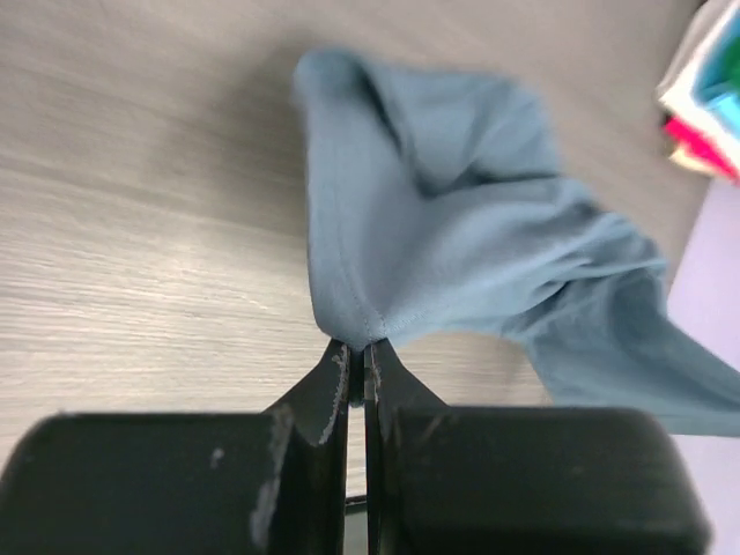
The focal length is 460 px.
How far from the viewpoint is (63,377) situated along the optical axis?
0.262m

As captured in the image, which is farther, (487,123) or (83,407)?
(487,123)

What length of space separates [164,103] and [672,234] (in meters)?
0.717

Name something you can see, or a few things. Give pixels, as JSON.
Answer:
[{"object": "cloth", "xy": [464, 231]}]

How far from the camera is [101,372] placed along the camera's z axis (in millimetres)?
273

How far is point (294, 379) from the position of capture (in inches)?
13.99

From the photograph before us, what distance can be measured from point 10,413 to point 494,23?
17.27 inches

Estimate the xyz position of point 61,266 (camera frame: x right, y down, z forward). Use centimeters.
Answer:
(-17.0, -0.7, 24.8)

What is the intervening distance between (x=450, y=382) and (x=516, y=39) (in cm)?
32.7

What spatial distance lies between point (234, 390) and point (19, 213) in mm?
171

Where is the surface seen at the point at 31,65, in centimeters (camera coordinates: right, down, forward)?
(-16.5, -10.5, 21.9)

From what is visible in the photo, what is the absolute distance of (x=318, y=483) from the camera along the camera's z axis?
52 millimetres

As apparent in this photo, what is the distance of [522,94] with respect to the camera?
0.380 meters

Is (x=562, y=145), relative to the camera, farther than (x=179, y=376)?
Yes

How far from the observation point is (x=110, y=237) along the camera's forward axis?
25.8cm

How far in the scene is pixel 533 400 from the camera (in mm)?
572

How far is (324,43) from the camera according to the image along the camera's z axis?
29.9cm

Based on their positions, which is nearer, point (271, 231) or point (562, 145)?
point (271, 231)
